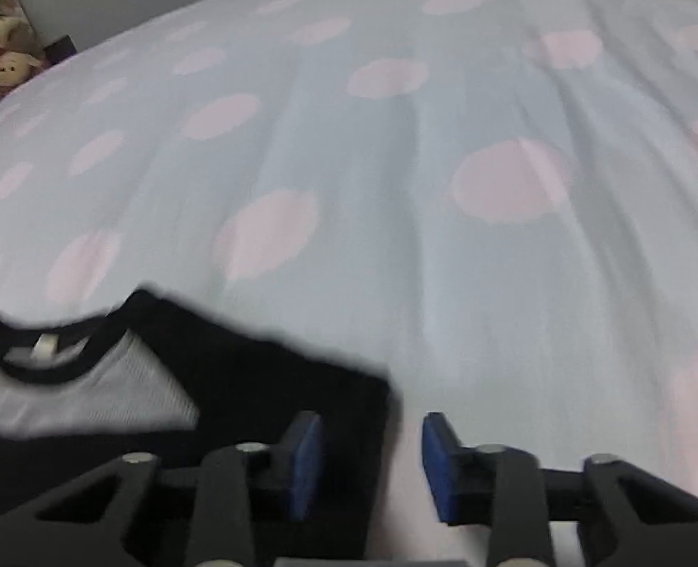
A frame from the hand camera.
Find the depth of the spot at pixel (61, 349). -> 26.3 centimetres or so.
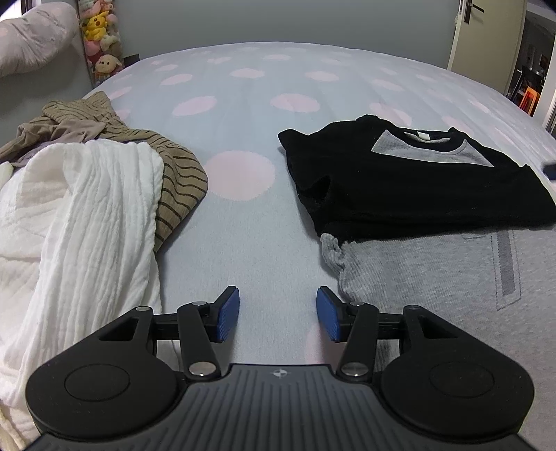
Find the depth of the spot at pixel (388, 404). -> 4.5 centimetres or so.
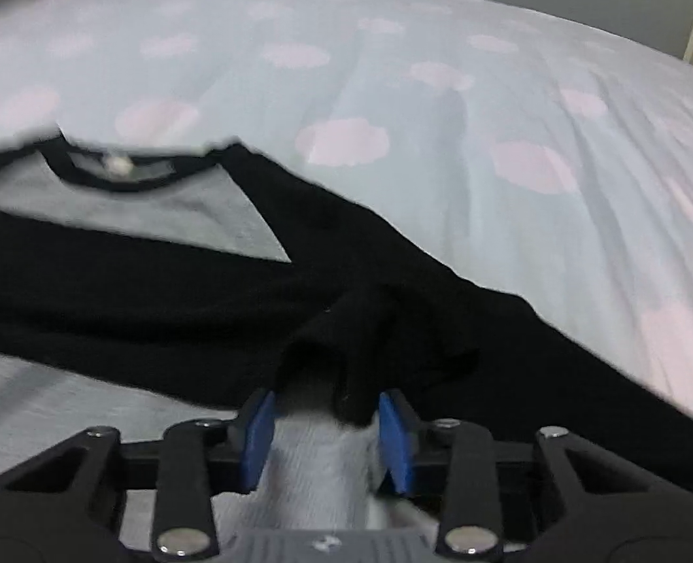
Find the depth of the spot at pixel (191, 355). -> 19.0 centimetres or so.
